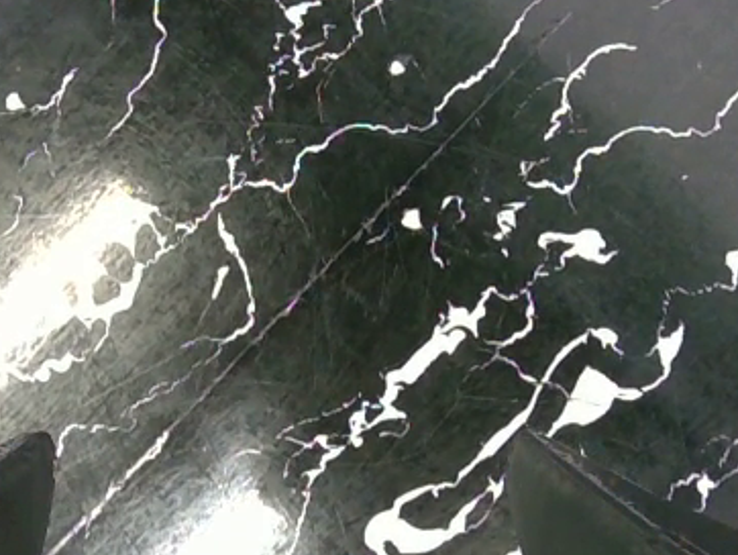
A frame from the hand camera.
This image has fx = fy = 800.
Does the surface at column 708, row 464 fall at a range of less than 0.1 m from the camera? Nope.
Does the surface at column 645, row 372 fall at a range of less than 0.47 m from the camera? Yep.
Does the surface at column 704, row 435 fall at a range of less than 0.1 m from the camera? Nope.
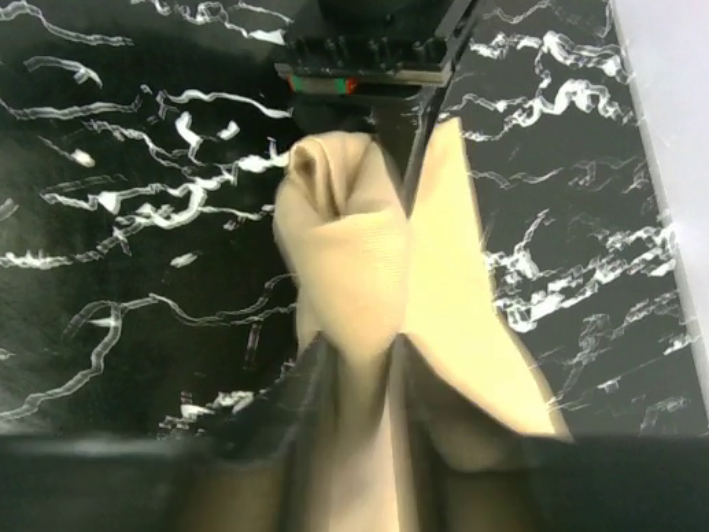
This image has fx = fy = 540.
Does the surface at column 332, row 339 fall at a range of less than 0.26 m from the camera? Yep.
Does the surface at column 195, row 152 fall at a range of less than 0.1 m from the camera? Nope.
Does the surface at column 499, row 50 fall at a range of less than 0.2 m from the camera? Nope.
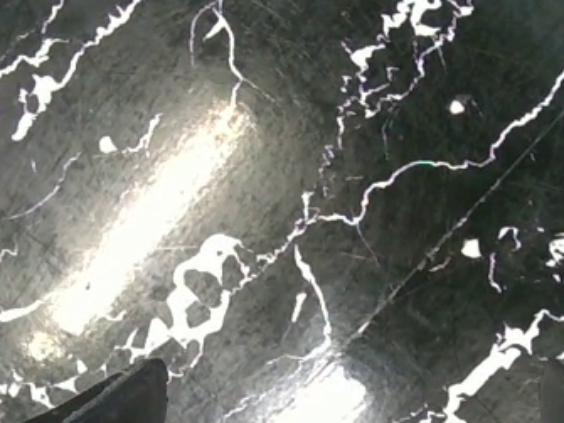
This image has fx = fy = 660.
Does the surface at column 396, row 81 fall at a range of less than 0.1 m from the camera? Nope.
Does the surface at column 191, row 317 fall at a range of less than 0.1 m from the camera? Nope.
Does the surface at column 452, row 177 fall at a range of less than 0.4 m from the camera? Yep.
